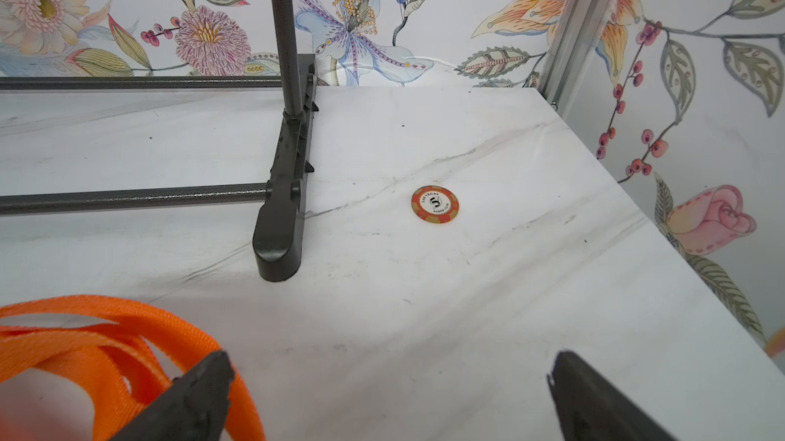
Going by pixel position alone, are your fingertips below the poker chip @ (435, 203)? Yes.
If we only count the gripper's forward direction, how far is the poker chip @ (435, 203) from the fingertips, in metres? Approximately 0.181 m.
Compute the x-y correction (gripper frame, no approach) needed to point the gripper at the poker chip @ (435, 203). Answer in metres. Right by 0.036 m and down by 0.050 m.
